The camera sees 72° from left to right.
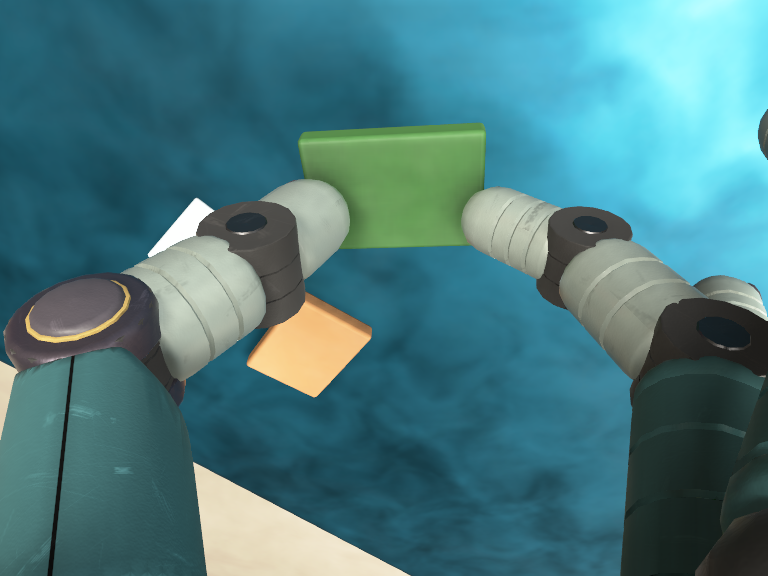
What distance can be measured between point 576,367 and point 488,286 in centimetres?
10.2

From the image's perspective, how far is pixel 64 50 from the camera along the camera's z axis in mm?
268

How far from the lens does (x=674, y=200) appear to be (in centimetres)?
29.9

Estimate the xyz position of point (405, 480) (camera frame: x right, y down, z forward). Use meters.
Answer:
(0.020, 0.177, 0.483)

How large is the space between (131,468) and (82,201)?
277 mm

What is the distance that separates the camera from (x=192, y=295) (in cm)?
14.3

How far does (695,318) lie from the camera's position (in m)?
0.13

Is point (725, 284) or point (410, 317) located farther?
point (410, 317)

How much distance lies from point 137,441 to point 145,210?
253 mm

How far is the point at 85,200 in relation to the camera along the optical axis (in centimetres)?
32.1

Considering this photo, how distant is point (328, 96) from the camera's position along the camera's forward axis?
27.4 centimetres

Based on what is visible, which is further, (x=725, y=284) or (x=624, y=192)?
(x=624, y=192)

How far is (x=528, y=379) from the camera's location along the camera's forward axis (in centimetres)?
39.4

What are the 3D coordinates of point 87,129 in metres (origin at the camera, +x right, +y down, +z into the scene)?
(-0.165, -0.088, 0.293)

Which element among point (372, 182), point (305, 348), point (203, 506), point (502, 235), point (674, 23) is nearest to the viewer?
point (502, 235)

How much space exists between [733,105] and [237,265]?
0.856 ft

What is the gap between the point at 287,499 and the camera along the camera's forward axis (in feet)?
1.69

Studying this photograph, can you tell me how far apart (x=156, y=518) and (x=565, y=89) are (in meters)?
0.26

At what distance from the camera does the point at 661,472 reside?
101 millimetres

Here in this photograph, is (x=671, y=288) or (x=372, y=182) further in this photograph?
(x=372, y=182)

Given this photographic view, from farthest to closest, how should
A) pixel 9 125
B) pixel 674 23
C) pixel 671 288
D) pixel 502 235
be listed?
pixel 9 125 → pixel 674 23 → pixel 502 235 → pixel 671 288

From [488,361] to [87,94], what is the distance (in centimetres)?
30.1

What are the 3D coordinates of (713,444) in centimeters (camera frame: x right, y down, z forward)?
(6.3, 3.0, 10.0)
